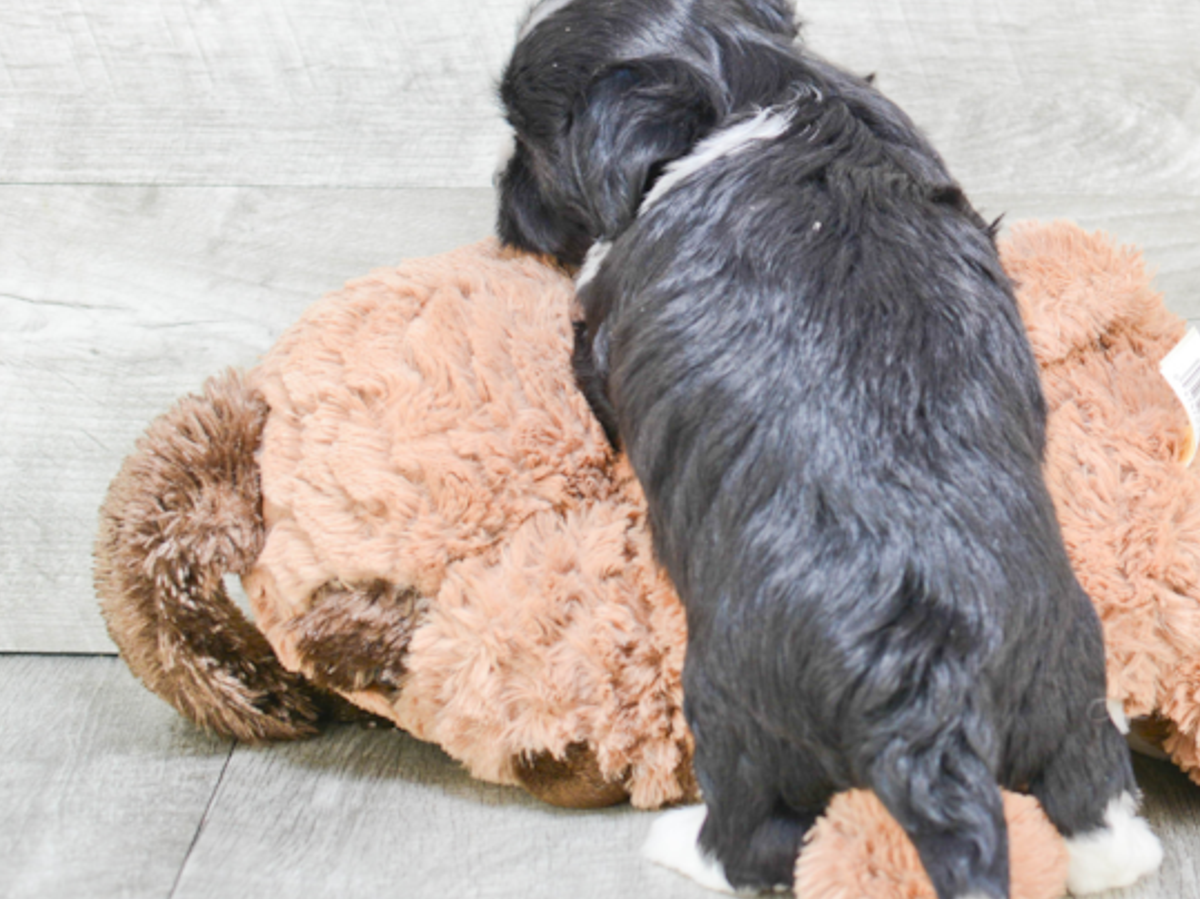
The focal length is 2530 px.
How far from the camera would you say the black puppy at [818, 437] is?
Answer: about 22.6 inches
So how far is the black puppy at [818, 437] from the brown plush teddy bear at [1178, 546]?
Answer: about 4.5 inches
